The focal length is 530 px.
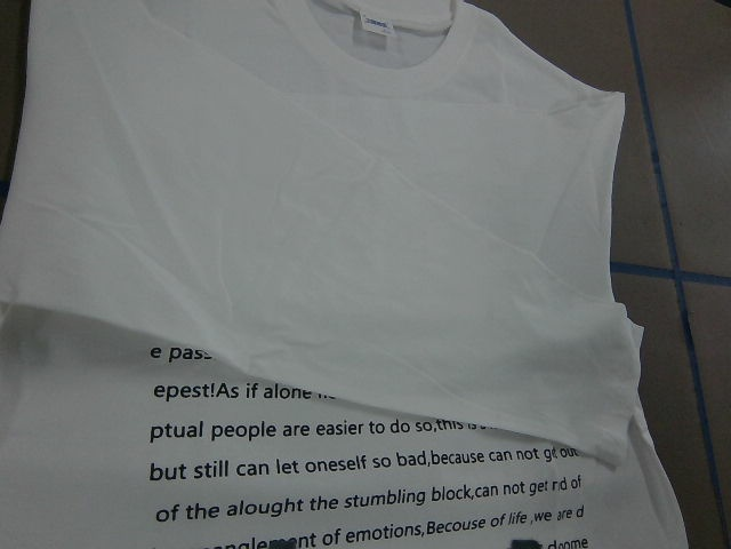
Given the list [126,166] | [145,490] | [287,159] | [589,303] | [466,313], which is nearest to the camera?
[145,490]

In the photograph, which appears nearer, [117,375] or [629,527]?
[117,375]

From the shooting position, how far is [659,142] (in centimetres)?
57.6

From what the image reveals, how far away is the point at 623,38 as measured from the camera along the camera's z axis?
599mm

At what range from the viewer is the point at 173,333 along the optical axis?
1.038 feet

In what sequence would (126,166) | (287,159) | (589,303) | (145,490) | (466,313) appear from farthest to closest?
(589,303), (466,313), (287,159), (126,166), (145,490)

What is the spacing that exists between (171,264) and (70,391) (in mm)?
90

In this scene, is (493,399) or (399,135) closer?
(493,399)

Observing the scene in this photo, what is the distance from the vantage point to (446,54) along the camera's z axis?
0.472 m

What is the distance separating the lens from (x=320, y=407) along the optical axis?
34.4 centimetres

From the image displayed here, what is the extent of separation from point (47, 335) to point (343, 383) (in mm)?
175

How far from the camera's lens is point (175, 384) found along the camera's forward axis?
310 mm

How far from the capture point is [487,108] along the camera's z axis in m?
0.477

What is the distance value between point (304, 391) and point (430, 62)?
302mm

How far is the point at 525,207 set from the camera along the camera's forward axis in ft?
1.513

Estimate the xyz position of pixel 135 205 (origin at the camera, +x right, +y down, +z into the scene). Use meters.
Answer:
(-0.141, -0.044, 0.326)

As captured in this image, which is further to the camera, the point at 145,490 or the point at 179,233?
the point at 179,233

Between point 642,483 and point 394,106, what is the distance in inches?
14.50

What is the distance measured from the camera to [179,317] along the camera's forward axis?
12.60 inches

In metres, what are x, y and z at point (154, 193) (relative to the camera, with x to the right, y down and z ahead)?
(-0.132, -0.052, 0.333)

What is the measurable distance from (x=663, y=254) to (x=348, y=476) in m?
0.391

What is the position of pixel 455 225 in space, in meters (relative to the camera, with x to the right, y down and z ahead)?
(0.071, -0.041, 0.425)
